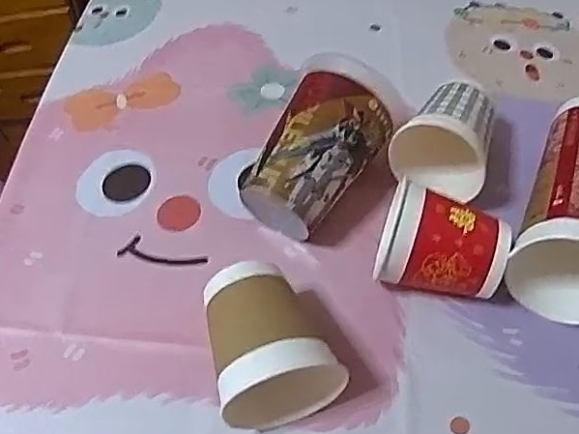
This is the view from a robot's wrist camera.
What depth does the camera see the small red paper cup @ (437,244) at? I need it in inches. 16.0 inches.
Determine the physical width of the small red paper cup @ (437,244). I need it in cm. 9.2 centimeters.
